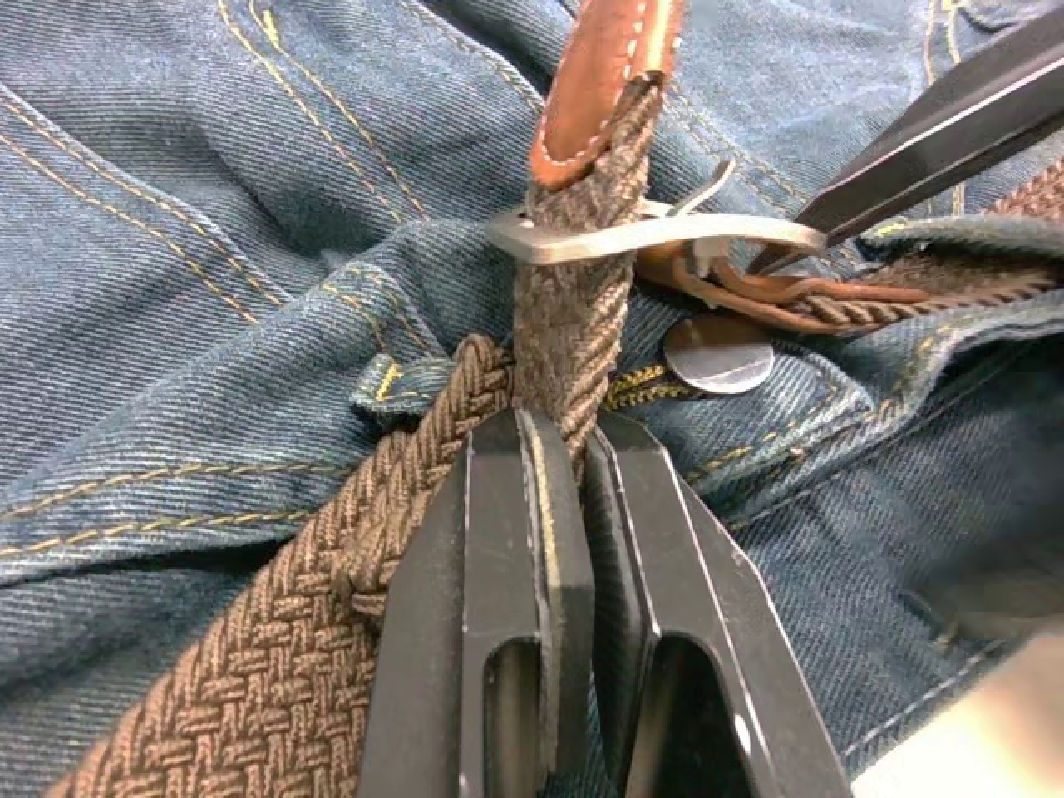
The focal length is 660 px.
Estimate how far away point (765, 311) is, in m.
0.104
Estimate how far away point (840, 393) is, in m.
0.101
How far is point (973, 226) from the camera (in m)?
0.107
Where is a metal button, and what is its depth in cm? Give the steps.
Pixel: (719, 353)
Edge pixels: (664, 353), (773, 353)
Size in pixels = 773 - 664 = 109 px
Physical size: about 1.8 cm
Depth = focal length * physical size / size in pixels = 660 * 1.8 / 109 = 10.9 cm
